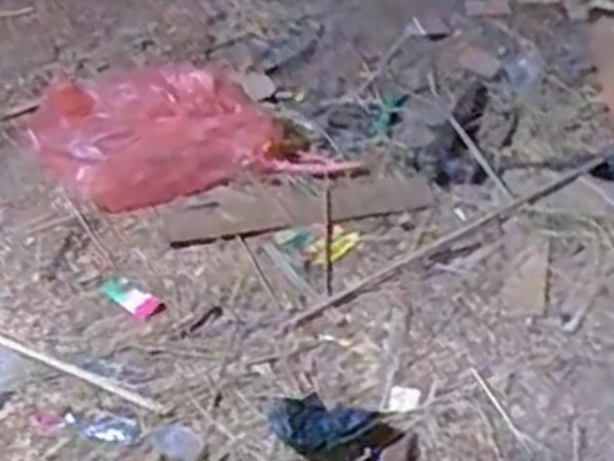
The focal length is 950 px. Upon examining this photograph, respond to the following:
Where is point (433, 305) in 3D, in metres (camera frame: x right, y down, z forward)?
(0.152, 0.090, 1.148)

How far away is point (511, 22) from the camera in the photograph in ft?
5.092

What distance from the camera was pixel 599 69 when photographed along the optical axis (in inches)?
56.87

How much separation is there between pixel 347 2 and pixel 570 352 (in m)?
0.810

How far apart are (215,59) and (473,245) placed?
1.758 feet

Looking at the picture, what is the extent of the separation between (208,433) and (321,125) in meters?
0.566

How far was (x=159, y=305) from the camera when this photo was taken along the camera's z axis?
1156 millimetres

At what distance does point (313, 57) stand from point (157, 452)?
0.765 metres

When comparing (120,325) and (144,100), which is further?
(144,100)

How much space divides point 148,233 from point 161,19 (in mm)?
457

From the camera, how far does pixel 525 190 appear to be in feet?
4.095

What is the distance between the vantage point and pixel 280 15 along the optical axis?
159.2 cm

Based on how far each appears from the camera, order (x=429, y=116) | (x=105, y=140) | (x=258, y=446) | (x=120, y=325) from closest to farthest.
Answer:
(x=258, y=446), (x=120, y=325), (x=105, y=140), (x=429, y=116)

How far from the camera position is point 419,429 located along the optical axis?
3.303ft

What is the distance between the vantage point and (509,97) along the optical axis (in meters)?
1.427

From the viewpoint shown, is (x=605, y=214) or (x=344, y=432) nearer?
(x=344, y=432)

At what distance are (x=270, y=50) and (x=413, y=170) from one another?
14.19 inches

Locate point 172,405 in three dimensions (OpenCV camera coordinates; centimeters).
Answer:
(-14.9, 19.4, 105.3)

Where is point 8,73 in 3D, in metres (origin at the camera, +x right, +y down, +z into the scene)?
(-0.470, -0.248, 1.490)

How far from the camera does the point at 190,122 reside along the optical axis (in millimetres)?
1283

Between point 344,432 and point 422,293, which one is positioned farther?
point 422,293

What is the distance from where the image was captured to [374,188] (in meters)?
1.275

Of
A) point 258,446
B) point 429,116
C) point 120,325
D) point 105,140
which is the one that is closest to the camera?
point 258,446
